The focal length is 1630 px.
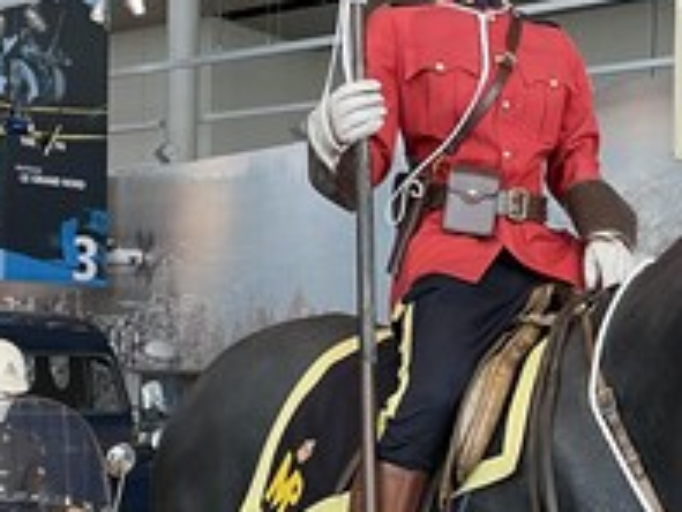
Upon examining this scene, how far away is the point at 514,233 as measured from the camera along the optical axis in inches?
108

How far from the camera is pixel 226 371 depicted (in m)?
3.60

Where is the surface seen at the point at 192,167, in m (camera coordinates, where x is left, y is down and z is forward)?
(1.11, -0.66, 12.63)

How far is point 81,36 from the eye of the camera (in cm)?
1206

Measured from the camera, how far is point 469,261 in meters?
2.72

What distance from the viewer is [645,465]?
7.70ft

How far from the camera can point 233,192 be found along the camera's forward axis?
40.0 feet

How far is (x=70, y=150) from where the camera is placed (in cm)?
1199

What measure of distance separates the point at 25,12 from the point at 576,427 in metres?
9.87

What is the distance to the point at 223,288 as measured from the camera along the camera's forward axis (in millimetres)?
12256

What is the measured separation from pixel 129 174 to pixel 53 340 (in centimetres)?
496

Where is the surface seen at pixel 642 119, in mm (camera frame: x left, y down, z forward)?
(-1707, -777, 9176)

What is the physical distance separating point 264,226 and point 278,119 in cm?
1007

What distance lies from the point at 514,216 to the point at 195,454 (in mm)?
1107

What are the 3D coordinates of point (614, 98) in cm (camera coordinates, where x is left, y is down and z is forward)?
(-158, -91, 938)

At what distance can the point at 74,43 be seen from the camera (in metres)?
12.0

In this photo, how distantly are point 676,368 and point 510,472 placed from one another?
318 millimetres

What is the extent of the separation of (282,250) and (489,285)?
29.3 ft
